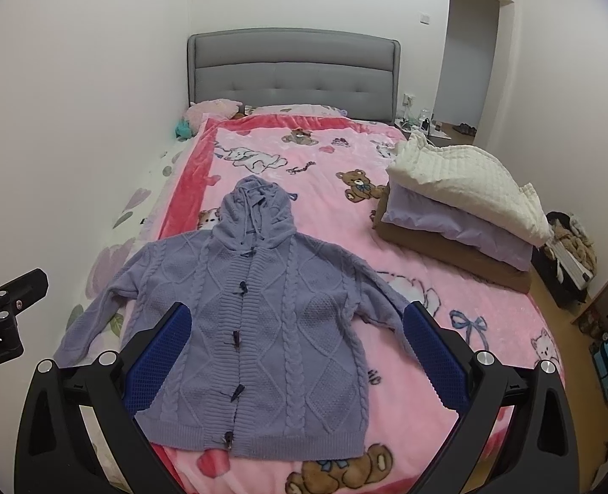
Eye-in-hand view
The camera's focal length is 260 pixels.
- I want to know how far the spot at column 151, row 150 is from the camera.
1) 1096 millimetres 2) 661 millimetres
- 1
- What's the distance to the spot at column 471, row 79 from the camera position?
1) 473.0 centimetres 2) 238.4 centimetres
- 2
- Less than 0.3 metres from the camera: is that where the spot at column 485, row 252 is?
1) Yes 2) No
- 2
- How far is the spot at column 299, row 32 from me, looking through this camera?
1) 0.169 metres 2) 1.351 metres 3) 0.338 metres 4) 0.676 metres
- 2
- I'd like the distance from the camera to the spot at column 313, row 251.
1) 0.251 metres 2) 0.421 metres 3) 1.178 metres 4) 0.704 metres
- 4
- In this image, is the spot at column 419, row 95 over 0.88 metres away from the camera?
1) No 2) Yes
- 2
